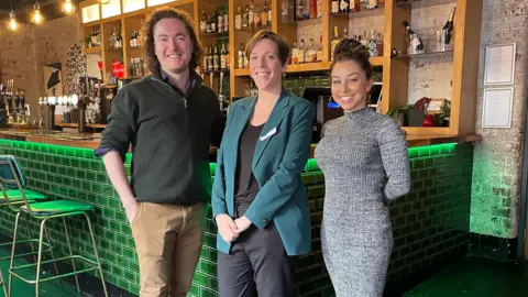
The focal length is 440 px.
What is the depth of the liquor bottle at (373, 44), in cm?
394.3
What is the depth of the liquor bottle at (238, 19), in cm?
488.7
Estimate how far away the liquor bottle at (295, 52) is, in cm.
453.1
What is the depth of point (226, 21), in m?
5.057
